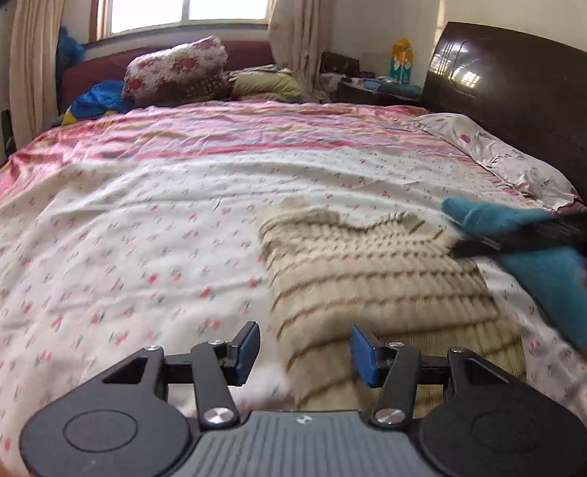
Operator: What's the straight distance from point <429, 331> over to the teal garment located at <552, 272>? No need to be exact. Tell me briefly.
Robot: Point <429, 331> and the teal garment located at <552, 272> are 9 inches apart.
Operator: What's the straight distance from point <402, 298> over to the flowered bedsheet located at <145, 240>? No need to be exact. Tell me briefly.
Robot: Point <402, 298> and the flowered bedsheet located at <145, 240> are 11 inches apart.
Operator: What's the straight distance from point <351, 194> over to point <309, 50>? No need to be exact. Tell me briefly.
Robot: Point <351, 194> and point <309, 50> are 74 inches apart.
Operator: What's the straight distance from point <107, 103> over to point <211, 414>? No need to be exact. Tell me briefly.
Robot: Point <107, 103> and point <211, 414> are 74 inches apart.
